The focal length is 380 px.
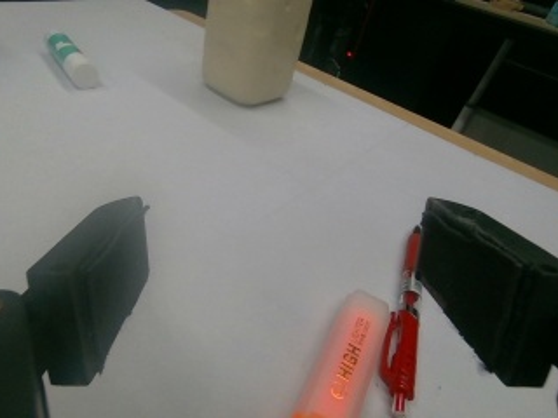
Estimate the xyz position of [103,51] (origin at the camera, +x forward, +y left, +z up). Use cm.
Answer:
(42.8, 20.5, 18.5)

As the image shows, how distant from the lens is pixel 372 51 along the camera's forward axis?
1883 mm

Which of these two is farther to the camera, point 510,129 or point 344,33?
point 344,33

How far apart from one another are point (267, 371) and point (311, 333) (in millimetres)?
33

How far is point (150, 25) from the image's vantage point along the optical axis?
0.54 metres

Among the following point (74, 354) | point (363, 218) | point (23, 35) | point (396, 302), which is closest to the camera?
point (74, 354)

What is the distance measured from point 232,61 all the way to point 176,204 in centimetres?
18.3

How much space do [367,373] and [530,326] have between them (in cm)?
11.7

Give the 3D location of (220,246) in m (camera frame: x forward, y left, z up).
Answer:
(0.232, 0.036, -0.023)

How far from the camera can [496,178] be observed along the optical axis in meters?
0.39

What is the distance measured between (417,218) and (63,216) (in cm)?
25.3

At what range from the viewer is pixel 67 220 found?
8.60 inches

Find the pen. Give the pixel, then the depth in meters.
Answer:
[405,321], 0.205 meters

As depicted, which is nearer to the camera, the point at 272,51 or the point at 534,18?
the point at 272,51

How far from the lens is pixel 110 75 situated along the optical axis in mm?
382

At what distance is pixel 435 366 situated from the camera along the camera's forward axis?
20.1 centimetres

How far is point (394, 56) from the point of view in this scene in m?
1.76

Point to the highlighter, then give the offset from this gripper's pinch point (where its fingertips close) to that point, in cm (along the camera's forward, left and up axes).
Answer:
[342, 356], offset (6.3, -2.8, -6.1)

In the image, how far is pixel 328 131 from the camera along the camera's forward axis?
0.39 m
